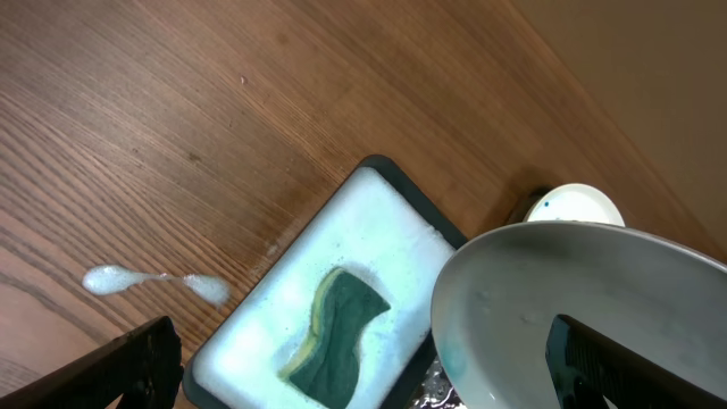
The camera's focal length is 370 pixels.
How far off is the dish at pixel (x=375, y=228) from whoever took this picture (mm)? The depth is 389 millimeters.
is the point at (x=470, y=323) nearer to camera compared to the sponge at pixel (x=337, y=331)
Answer yes or no. yes
Please estimate how far the dish at pixel (x=375, y=228) lies from the point at (x=634, y=323). Answer in mm. approx 250 millimeters
Given the point at (x=138, y=219) and the point at (x=634, y=323), return the one farther from the camera. The more distant is the point at (x=138, y=219).
how far apart the sponge at pixel (x=337, y=331) and the point at (x=427, y=199)
Answer in mm. It comes to 171 millimeters.
